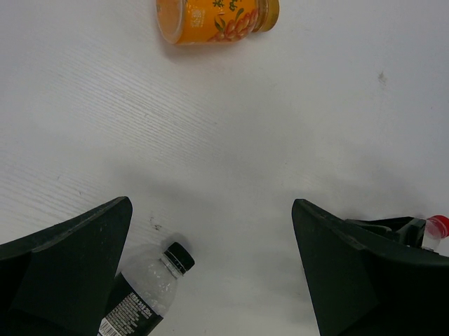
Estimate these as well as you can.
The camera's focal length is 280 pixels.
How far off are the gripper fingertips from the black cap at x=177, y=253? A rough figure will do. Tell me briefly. I'd put it at 151 mm.
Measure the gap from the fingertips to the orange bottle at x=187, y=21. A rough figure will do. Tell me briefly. 161 mm away.
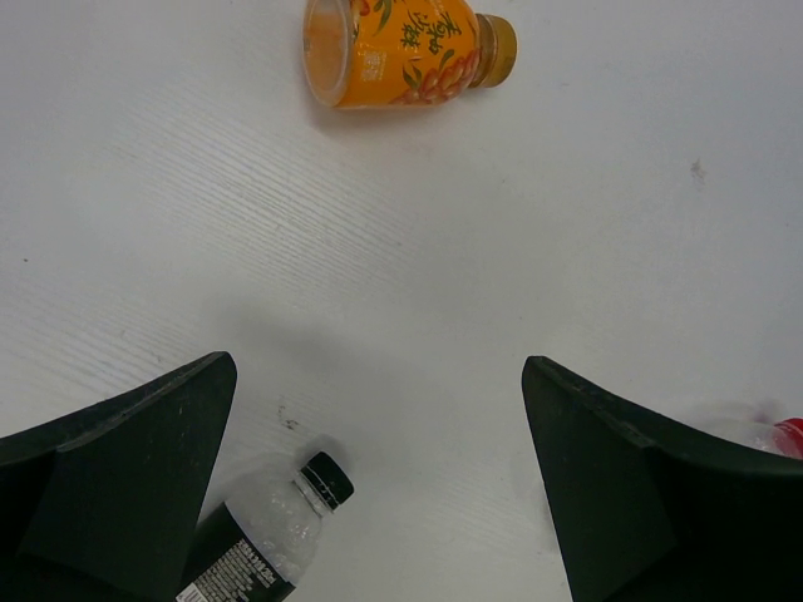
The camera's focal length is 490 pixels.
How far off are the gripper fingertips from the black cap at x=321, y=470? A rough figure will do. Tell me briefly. I'd put it at 160 mm.
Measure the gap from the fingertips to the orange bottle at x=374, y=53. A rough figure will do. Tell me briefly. 160 mm away.
